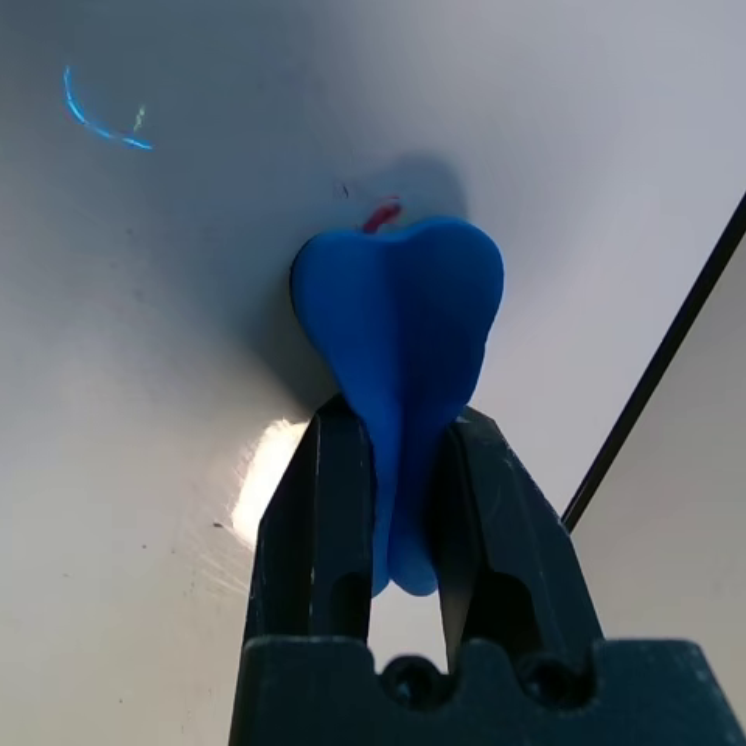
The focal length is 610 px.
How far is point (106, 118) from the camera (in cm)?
10.4
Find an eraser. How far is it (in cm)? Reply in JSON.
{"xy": [401, 311], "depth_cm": 10.5}
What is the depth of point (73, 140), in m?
0.105
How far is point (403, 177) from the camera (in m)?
0.120
